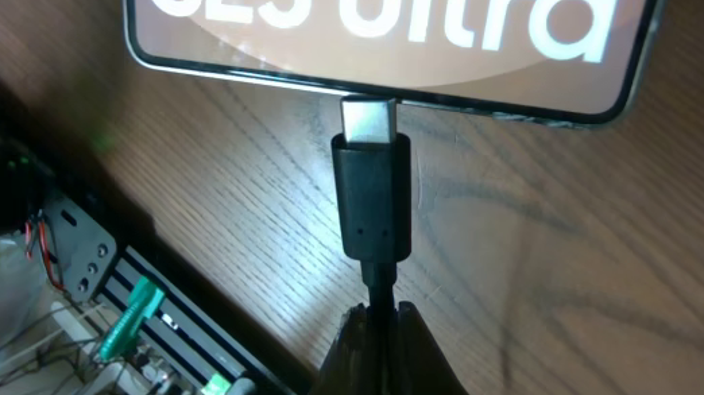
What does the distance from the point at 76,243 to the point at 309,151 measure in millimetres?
199

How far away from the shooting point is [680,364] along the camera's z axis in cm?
24.9

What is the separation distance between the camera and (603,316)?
255 mm

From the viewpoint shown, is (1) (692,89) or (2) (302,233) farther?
(2) (302,233)

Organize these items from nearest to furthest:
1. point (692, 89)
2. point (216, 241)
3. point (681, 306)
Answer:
point (692, 89)
point (681, 306)
point (216, 241)

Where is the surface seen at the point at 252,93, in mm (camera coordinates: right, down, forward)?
(-65, -69, 289)

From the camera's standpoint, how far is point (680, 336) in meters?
0.245

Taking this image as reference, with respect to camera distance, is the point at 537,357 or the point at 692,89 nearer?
the point at 692,89

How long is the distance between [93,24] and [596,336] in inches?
15.54

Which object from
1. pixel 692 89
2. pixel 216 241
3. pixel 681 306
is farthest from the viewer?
pixel 216 241

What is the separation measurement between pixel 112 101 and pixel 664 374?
1.332 feet

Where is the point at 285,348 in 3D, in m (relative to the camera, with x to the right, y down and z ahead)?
(-0.049, 0.111, 0.330)

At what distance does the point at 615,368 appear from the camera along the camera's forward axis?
26.1 cm

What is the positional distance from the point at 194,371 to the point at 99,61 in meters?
0.244

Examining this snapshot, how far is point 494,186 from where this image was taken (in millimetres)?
257

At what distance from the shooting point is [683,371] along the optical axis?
0.249m

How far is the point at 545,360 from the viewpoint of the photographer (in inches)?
10.72

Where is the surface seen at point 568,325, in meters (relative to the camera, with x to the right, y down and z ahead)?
(0.132, 0.078, 0.263)

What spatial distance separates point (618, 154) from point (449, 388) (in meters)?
0.223

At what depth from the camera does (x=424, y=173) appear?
0.877 feet

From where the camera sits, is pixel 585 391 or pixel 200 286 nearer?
pixel 585 391

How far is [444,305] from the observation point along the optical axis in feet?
0.931

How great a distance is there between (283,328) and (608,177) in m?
0.237
